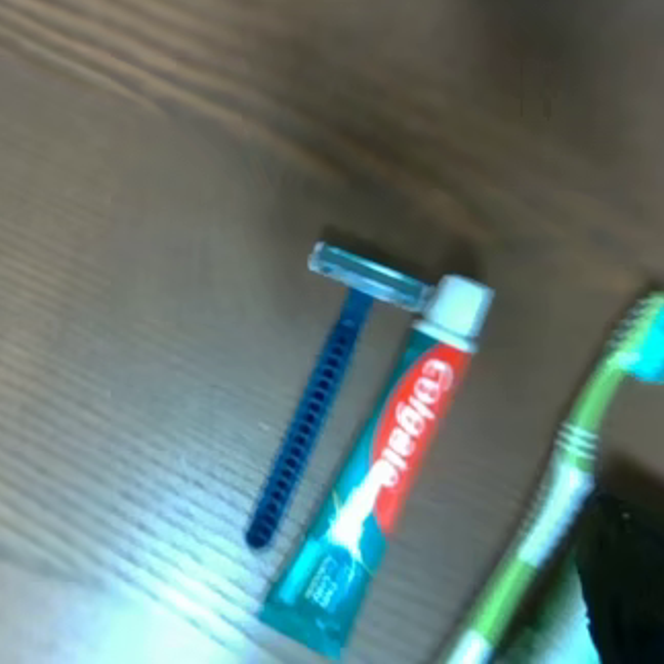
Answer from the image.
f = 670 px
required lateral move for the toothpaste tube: right
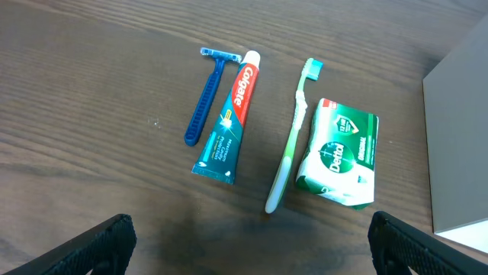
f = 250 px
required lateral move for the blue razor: left
